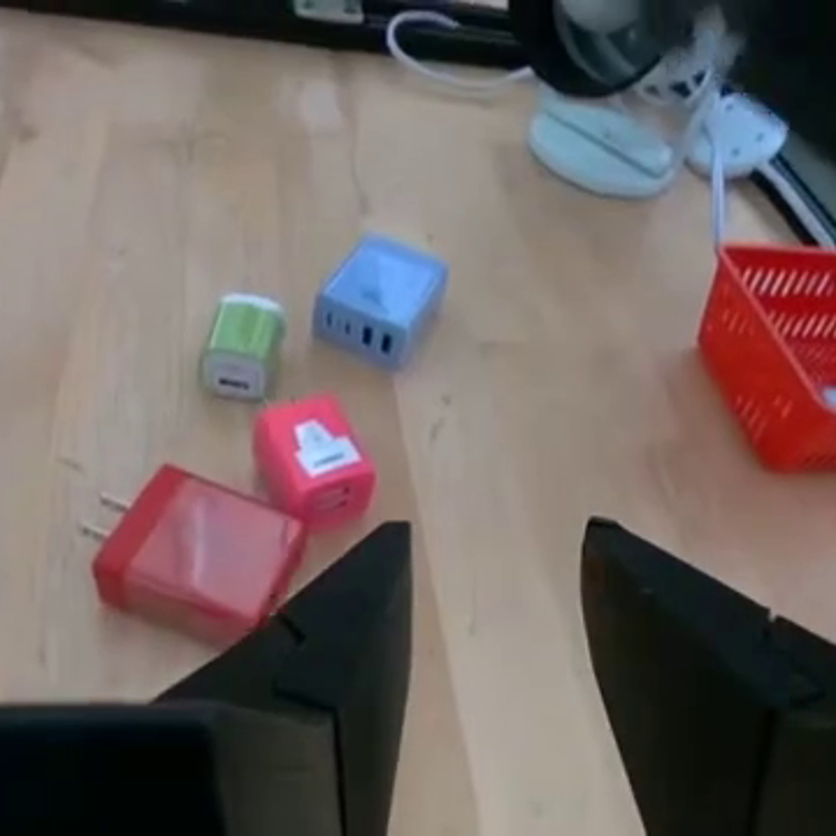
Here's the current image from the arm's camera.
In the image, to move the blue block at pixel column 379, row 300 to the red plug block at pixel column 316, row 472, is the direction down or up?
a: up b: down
b: down
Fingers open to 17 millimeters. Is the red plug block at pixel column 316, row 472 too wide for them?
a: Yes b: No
a: Yes
